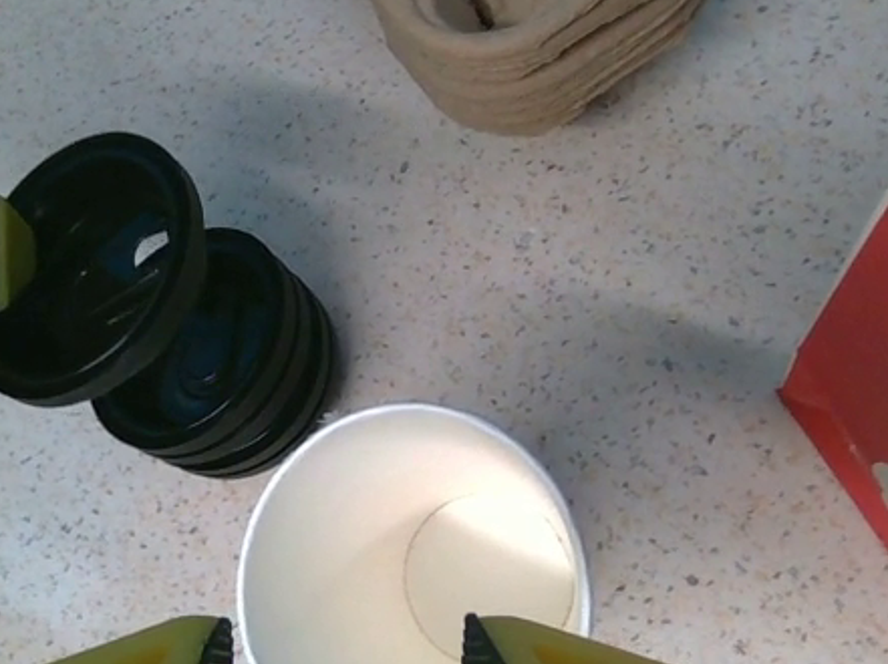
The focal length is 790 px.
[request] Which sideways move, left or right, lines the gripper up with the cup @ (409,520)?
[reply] Right
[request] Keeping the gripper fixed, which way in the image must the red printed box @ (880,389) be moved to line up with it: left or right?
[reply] Left
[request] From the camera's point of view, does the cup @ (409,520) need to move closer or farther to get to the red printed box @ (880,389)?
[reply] Closer
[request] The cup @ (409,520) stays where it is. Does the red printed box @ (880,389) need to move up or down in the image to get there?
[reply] Down
